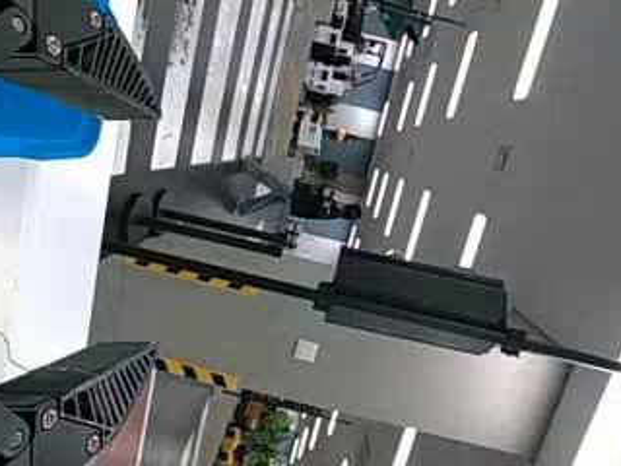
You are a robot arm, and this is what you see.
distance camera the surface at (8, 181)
376 mm

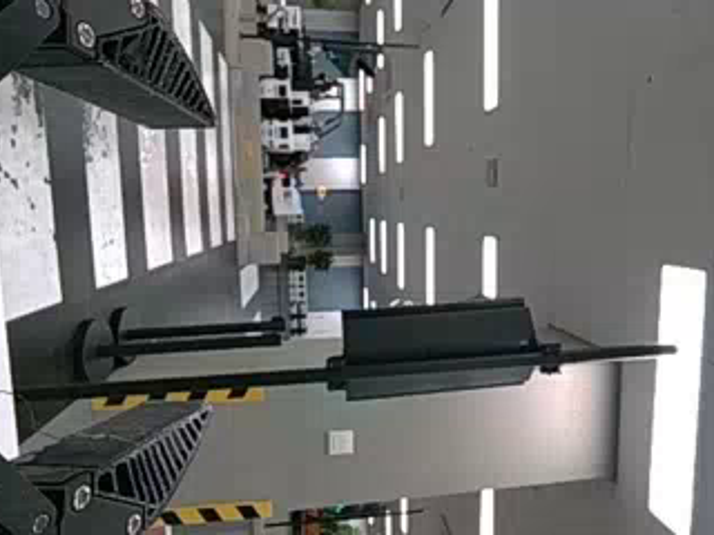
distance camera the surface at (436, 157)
6202 mm

